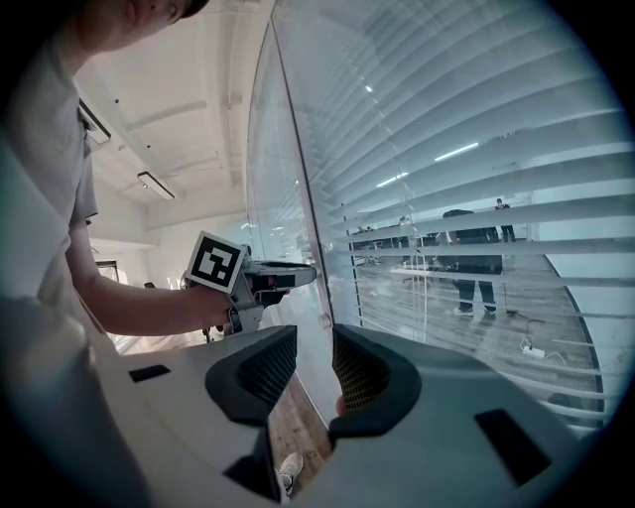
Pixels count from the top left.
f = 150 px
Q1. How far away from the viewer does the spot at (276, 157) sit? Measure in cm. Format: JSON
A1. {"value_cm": 49.3}

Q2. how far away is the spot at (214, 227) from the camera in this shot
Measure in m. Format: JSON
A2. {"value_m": 3.800}

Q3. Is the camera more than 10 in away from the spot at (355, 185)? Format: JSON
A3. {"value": false}

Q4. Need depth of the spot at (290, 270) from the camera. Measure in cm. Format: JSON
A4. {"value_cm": 24.0}

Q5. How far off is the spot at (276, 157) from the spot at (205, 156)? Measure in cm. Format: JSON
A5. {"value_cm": 347.7}

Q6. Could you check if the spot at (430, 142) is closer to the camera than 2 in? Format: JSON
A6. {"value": false}

